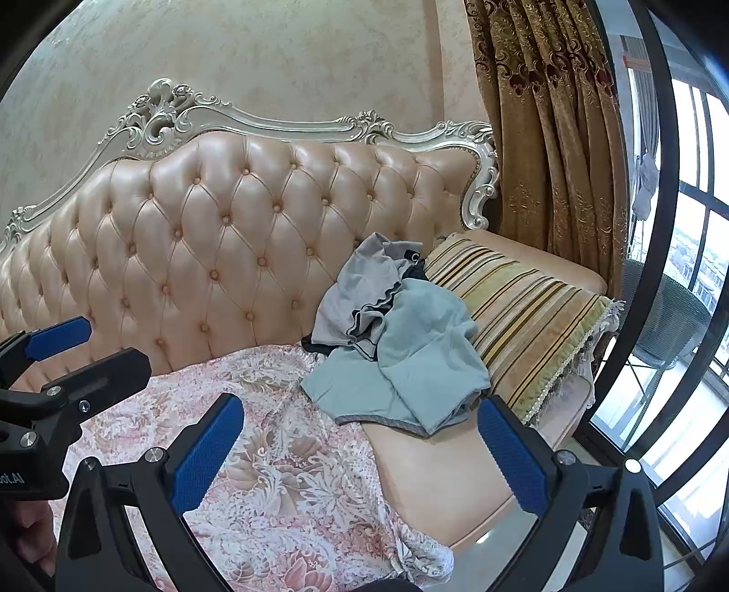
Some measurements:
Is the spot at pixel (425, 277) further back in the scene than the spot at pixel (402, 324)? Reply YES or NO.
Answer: YES
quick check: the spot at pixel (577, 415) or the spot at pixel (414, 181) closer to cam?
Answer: the spot at pixel (577, 415)
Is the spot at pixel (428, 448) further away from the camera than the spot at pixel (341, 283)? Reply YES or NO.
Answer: NO
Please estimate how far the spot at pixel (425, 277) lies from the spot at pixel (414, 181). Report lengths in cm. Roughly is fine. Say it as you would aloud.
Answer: thirty-four centimetres
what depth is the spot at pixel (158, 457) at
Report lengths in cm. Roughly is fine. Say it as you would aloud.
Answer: six centimetres
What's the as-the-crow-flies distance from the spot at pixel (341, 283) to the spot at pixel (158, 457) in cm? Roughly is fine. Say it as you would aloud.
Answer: seventy-one centimetres
